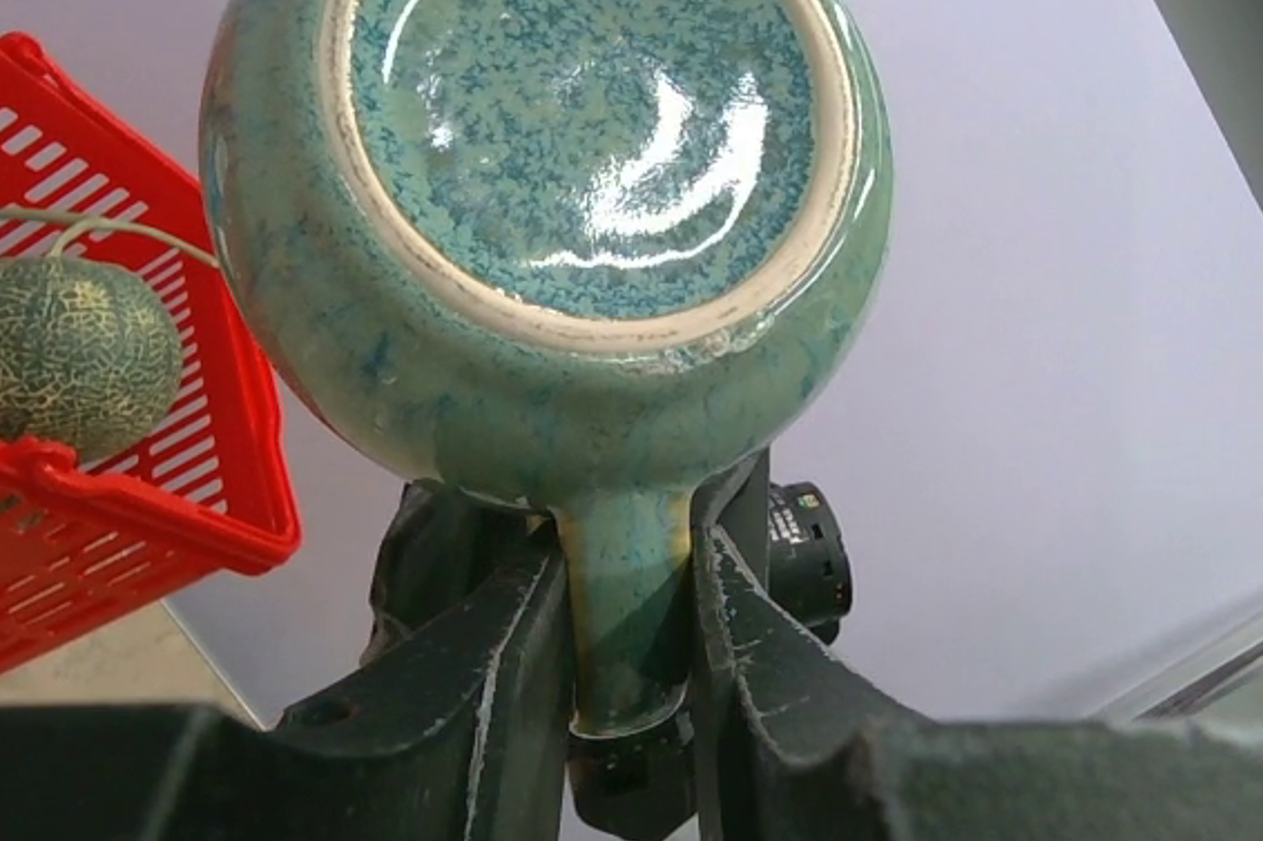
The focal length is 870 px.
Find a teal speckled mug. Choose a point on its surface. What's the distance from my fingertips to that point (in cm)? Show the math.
Where the fingertips would meet: at (633, 539), depth: about 14.8 cm
Teal speckled mug: at (545, 141), depth: about 11.2 cm
Forward = object depth - fingertip depth = 11.2 - 14.8 = -3.6 cm
Right of the fingertips: about -0.9 cm
Down from the fingertips: about -5.7 cm
Distance = sqrt(forward^2 + right^2 + down^2) = sqrt((-3.6)^2 + (-0.9)^2 + (-5.7)^2) = 6.8 cm
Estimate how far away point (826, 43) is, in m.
0.119
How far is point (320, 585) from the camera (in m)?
0.750
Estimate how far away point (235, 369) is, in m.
0.529
